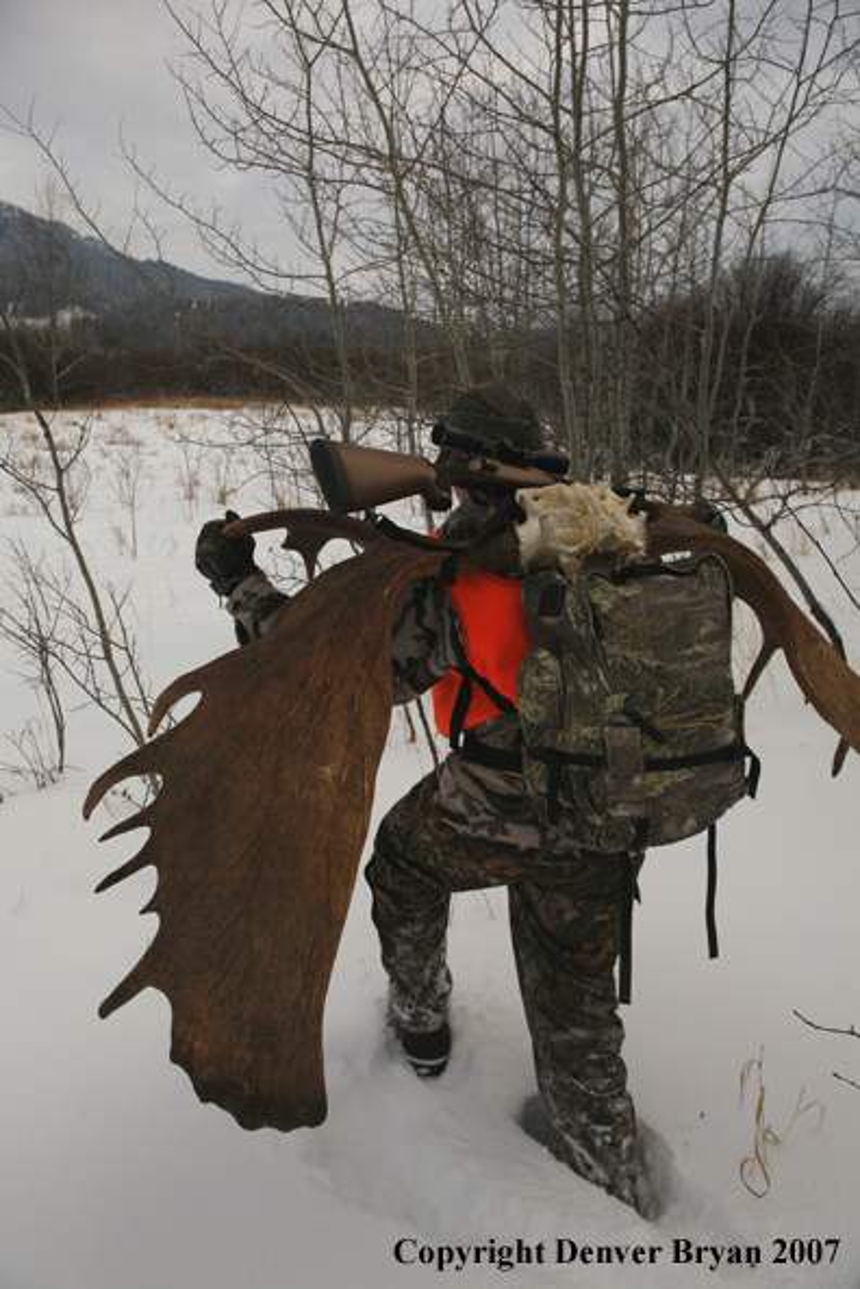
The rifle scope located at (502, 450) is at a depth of 1690 mm.
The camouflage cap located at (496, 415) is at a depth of 1884 mm.
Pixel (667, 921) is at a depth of 2381 mm.
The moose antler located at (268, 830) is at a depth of 1278 mm.
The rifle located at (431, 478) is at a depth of 1600 mm.
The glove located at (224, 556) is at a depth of 1673 mm.
